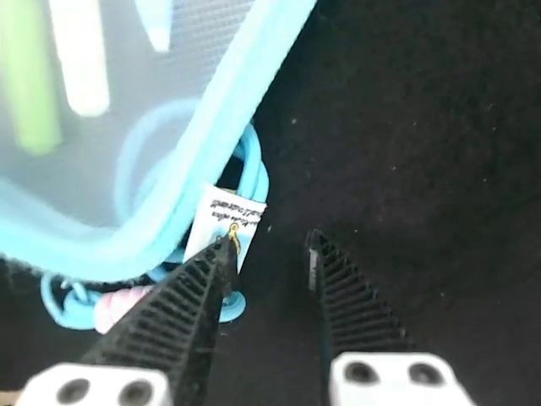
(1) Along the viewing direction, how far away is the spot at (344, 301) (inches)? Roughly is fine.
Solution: Somewhere near 4 in.
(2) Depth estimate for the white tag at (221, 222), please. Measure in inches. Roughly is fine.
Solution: I'd say 5 in.
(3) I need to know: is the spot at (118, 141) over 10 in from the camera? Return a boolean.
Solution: false
